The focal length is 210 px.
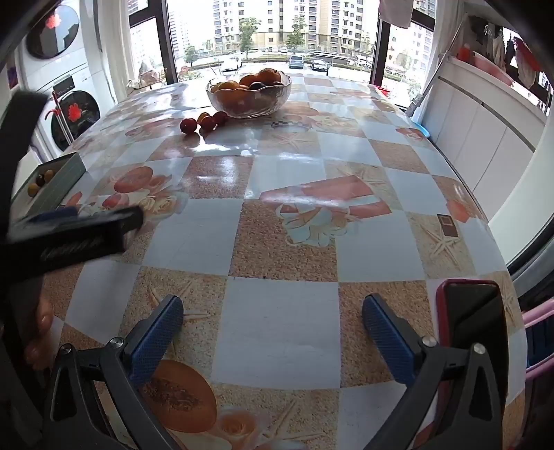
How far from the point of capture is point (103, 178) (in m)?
0.200

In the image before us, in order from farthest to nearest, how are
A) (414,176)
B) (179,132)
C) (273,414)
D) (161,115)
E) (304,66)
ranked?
(304,66)
(161,115)
(179,132)
(414,176)
(273,414)

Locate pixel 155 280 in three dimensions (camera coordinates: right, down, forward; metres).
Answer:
(-0.075, 0.029, 0.123)

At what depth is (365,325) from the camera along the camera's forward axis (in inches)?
4.07

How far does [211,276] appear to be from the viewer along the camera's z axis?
125 mm

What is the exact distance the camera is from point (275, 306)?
0.114 m

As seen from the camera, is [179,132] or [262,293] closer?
[262,293]

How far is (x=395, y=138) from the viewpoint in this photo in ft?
0.765

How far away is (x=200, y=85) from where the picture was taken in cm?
41.8

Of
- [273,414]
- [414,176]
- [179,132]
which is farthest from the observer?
[179,132]

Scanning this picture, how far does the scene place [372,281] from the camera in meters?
0.121

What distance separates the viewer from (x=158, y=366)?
0.294ft

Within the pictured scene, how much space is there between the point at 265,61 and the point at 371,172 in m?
3.737

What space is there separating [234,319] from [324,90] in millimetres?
441

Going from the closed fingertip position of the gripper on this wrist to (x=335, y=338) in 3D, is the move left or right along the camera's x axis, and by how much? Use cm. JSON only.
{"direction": "right", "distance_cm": 3.3}

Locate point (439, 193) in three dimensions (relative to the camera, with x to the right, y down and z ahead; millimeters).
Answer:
(177, -46, 169)

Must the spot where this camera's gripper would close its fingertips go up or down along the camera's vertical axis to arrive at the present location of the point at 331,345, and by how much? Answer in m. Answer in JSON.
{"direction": "down", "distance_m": 0.022}

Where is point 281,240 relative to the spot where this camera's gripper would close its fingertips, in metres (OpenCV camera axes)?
(0.005, -0.034, 0.011)

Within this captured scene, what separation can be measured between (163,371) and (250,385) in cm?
4.8

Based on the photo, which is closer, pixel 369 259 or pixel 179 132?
pixel 369 259

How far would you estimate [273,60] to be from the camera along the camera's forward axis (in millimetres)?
2671

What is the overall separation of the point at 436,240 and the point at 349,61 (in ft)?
10.877

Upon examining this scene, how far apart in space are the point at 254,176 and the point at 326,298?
0.118 m

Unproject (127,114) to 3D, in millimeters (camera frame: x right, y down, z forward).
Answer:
(-341, -290, 355)

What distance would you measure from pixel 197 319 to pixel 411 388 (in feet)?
0.355

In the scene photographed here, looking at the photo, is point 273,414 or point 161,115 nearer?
point 273,414

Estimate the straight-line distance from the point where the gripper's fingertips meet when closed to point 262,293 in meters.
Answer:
0.012
